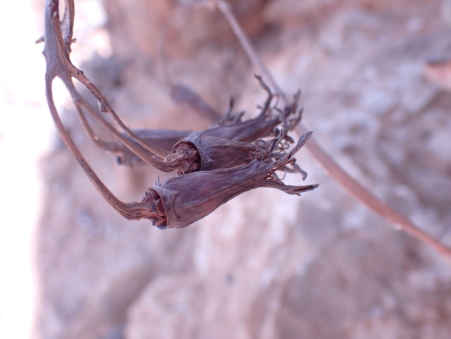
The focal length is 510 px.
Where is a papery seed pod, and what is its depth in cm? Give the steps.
Pixel: (213, 190)
Edges: (137, 204), (309, 136)
Size in pixels = sqrt((309 - 137)^2 + (204 - 136)^2) = 185 px
Real size: about 2.5 cm
Depth = focal length * real size / size in pixels = 510 * 2.5 / 185 = 6.9 cm
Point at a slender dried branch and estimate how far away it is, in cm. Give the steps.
Pixel: (86, 81)
Edges: (52, 20), (163, 157)
Size in pixels = sqrt((163 - 52)^2 + (157 - 20)^2) = 176 px
Real size: about 2.4 cm
Depth = focal length * real size / size in pixels = 510 * 2.4 / 176 = 7.0 cm
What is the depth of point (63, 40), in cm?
6.9
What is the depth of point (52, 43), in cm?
6.8
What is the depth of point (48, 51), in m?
0.068
